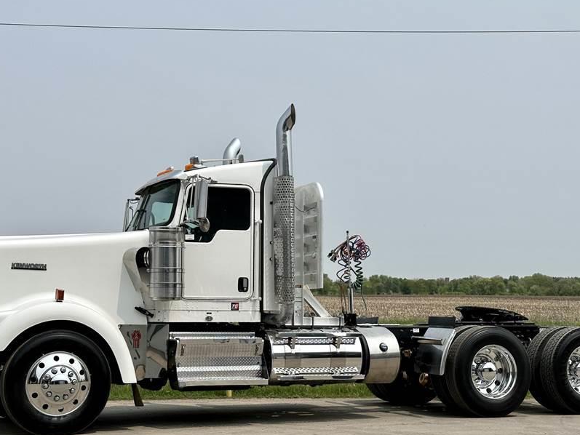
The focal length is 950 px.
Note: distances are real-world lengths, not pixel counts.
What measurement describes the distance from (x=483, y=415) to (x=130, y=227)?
541 centimetres

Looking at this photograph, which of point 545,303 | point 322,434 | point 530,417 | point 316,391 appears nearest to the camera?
point 322,434

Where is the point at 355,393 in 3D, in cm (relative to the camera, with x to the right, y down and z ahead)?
(115, 309, 1663)

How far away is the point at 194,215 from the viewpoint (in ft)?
38.9

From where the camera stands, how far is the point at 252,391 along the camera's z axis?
1669 centimetres

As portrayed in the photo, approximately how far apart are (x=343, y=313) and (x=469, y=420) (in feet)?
7.35

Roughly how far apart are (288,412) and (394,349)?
1990 mm

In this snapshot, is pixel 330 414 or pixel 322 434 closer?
pixel 322 434

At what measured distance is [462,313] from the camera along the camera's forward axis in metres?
13.9

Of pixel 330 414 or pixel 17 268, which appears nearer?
pixel 17 268

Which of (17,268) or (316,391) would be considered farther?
(316,391)

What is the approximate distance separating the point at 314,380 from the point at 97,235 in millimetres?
3326

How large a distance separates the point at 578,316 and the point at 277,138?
38958mm

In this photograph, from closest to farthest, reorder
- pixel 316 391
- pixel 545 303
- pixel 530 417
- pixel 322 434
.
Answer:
pixel 322 434, pixel 530 417, pixel 316 391, pixel 545 303

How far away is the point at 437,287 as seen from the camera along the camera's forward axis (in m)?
77.6

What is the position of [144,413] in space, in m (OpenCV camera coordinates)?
(-2.07, 2.79, 13.47)

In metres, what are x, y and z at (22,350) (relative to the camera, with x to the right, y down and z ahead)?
(-3.01, 1.50, 10.63)

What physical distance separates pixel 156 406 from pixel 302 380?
3546 mm

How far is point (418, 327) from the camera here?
1353cm

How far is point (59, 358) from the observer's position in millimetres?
10816

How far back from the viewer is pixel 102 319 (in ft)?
36.8

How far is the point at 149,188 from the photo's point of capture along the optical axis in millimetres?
12865

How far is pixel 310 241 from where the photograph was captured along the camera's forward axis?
1254 centimetres
